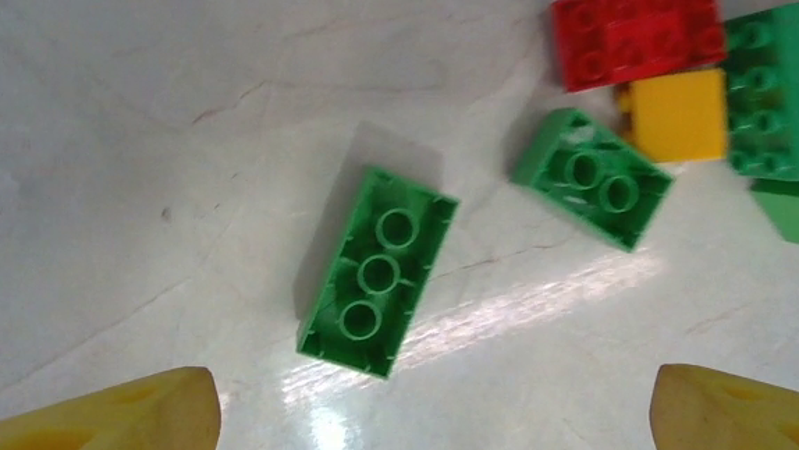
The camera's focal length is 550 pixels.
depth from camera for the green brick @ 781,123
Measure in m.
Estimated at 0.199 m.
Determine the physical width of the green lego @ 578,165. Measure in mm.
Approximately 31 mm.
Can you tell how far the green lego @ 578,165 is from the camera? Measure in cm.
Somewhere near 19.7 cm.
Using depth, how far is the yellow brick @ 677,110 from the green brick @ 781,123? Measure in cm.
Roughly 4.1 cm.
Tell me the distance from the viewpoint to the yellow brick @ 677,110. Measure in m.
Depth: 0.194 m.
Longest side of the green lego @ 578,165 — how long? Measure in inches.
I'd guess 2.0 in.
